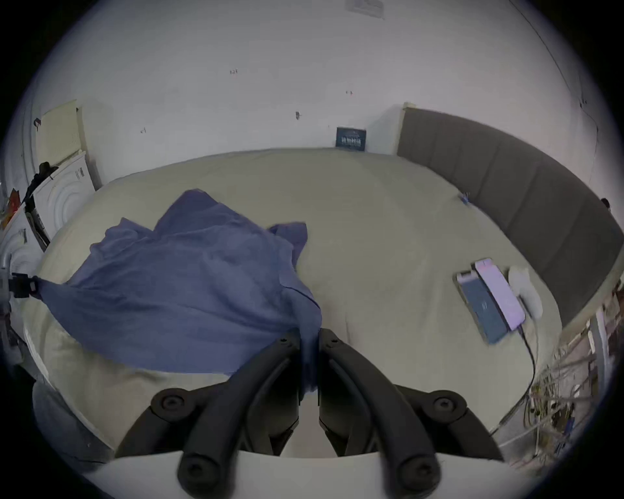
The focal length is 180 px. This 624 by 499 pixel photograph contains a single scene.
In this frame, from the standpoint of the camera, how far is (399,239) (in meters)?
0.32

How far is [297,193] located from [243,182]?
188 millimetres

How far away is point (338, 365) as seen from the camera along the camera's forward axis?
0.07 m

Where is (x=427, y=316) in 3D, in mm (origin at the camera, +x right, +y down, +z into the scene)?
(159, 92, 213)

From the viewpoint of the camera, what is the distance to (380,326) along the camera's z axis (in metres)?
0.20

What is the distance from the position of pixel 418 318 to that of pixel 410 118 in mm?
997

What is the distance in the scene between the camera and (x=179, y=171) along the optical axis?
65.6cm

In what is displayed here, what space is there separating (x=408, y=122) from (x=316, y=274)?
0.99 meters

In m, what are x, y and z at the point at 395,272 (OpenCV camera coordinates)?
(0.130, 0.034, 0.268)

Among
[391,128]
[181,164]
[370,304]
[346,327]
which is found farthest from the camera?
[391,128]

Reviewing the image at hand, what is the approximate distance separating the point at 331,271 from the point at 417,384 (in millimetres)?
190

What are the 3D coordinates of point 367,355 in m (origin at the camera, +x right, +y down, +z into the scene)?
(0.062, 0.119, 0.181)

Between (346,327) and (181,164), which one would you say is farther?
(181,164)

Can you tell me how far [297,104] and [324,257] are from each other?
3.019 ft

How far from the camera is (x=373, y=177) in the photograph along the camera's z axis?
54.8 cm

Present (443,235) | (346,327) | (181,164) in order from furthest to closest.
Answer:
(181,164)
(443,235)
(346,327)

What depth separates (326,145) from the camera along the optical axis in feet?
3.09

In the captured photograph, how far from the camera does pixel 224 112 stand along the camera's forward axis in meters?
0.73

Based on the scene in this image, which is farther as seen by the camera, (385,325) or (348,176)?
(348,176)

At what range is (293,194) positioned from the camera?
43.5 cm

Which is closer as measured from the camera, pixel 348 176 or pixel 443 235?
pixel 443 235

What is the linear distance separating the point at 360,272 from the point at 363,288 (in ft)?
0.09

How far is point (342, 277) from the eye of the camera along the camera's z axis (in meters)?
0.26
